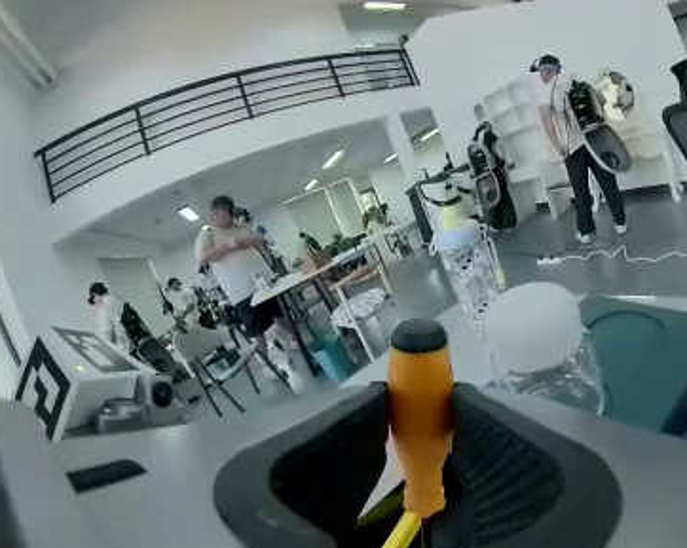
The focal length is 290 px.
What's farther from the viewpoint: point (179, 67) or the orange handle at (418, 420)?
point (179, 67)
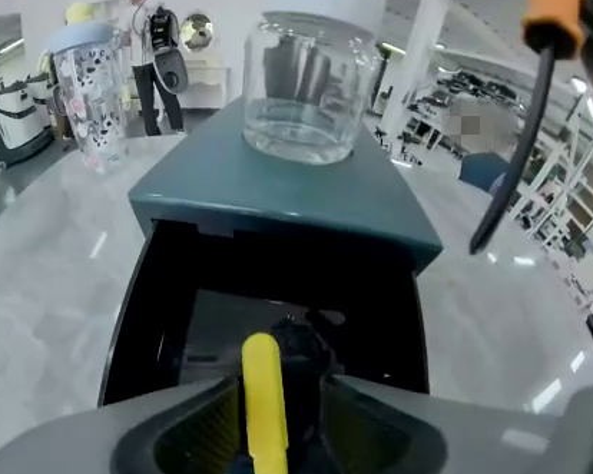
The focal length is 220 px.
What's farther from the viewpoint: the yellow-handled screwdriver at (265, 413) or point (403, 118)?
point (403, 118)
